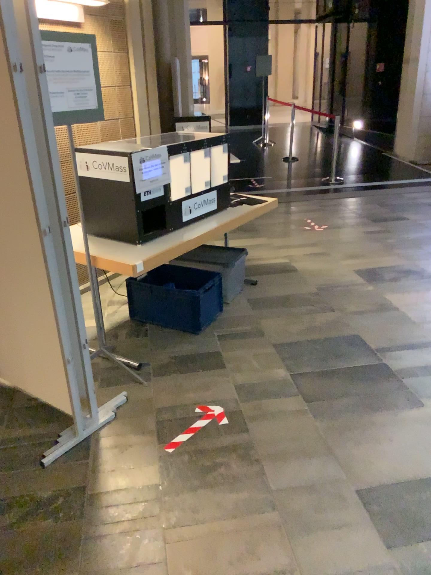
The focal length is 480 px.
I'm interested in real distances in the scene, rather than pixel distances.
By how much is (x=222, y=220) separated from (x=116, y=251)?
88 cm

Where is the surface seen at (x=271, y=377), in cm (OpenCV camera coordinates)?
(33, 55, 275)

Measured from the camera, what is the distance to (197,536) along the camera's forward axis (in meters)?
1.79

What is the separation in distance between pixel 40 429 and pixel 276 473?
1.18m

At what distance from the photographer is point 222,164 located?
332 cm

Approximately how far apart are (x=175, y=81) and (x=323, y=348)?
10.8 feet

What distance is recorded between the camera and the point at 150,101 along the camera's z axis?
169 inches

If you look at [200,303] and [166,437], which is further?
[200,303]

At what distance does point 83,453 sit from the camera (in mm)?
2217

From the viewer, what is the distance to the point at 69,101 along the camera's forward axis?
226 cm

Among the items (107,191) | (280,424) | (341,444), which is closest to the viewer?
(341,444)

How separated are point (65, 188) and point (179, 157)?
710mm

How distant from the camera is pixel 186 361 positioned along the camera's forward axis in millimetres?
2936

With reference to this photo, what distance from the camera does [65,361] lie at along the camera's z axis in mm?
2207

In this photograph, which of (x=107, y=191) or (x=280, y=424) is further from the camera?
(x=107, y=191)

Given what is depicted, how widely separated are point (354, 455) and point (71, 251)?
1.77 metres

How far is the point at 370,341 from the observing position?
3.07 meters

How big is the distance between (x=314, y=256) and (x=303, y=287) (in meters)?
0.78

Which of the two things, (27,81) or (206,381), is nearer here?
(27,81)

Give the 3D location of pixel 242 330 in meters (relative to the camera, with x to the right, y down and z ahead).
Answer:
(0.19, 0.34, 3.29)

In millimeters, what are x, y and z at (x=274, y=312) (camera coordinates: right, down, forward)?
(438, 229, 3518)

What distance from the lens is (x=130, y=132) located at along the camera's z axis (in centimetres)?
418

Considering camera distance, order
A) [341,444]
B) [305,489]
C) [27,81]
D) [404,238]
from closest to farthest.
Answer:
1. [27,81]
2. [305,489]
3. [341,444]
4. [404,238]
